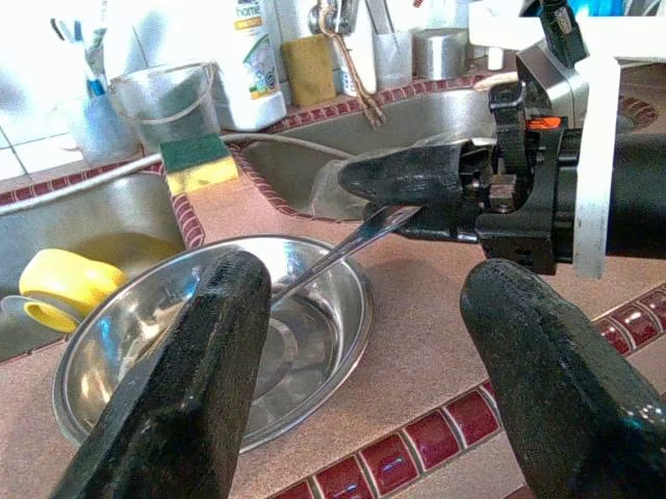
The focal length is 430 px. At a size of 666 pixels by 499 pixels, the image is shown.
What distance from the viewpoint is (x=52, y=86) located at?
0.52m

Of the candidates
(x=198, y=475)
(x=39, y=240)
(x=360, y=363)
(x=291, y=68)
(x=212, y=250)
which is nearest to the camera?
(x=198, y=475)

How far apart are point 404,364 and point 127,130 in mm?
484

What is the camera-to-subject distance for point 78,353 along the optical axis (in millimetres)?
195

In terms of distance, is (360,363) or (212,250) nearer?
(360,363)

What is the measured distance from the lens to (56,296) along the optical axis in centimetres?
44.7

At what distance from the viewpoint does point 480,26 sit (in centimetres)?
63.3

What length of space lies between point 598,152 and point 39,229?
564 mm

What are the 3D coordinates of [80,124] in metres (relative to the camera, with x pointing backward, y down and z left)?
(-0.498, -0.147, 0.303)

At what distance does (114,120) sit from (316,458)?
0.50 meters

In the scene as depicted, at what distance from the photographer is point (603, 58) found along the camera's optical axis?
0.17m

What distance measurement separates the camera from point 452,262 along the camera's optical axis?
0.819 feet

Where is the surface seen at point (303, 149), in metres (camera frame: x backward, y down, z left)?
(-0.580, -0.136, 0.045)

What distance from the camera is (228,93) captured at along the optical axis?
531mm

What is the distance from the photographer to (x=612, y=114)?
0.15 metres

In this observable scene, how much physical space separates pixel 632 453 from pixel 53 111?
25.60 inches

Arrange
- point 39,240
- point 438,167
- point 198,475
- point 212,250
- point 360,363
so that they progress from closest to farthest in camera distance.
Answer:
point 198,475, point 438,167, point 360,363, point 212,250, point 39,240

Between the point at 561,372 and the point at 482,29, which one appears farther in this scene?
the point at 482,29

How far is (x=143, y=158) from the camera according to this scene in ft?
1.63

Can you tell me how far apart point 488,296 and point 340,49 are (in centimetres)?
59.1

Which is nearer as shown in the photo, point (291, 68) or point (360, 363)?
point (360, 363)

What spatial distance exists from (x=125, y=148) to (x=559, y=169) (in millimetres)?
520

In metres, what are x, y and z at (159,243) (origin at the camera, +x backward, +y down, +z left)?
(-0.550, -0.006, 0.230)
